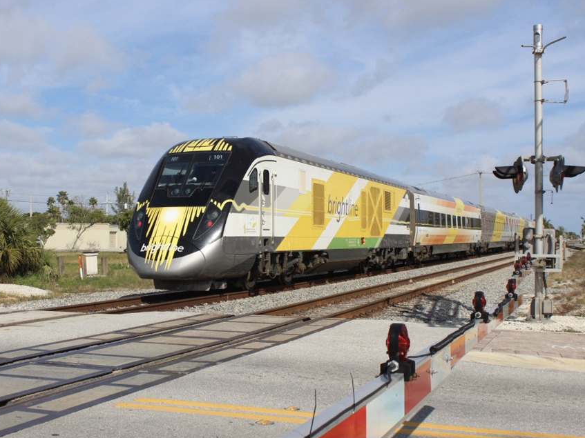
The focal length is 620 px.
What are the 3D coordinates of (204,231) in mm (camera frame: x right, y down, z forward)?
(-1927, 270, 13477)

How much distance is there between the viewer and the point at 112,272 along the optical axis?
23.5 m

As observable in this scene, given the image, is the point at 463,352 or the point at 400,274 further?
the point at 400,274

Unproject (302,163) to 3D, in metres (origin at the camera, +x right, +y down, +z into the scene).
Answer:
(0.29, -1.53, 17.02)

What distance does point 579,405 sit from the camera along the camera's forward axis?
18.6 feet

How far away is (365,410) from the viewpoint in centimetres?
294

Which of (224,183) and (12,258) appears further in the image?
(12,258)

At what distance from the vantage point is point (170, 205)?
14082mm

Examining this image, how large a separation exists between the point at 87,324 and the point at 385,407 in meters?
8.24

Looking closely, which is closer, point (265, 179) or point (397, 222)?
point (265, 179)

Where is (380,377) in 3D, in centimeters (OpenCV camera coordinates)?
(47, 86, 332)

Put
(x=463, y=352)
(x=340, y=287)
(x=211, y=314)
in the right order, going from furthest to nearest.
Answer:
(x=340, y=287) → (x=211, y=314) → (x=463, y=352)

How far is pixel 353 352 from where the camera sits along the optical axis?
25.9 ft

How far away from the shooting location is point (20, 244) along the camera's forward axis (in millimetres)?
18818

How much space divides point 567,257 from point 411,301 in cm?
3174

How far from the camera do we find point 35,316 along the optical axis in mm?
11488

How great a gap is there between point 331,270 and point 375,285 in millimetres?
2057

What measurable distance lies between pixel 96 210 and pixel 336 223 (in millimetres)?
60611

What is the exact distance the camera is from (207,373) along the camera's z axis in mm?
6773

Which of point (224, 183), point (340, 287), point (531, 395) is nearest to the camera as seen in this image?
point (531, 395)

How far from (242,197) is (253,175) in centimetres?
67

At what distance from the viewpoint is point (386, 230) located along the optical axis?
2362cm

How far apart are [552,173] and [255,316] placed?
223 inches
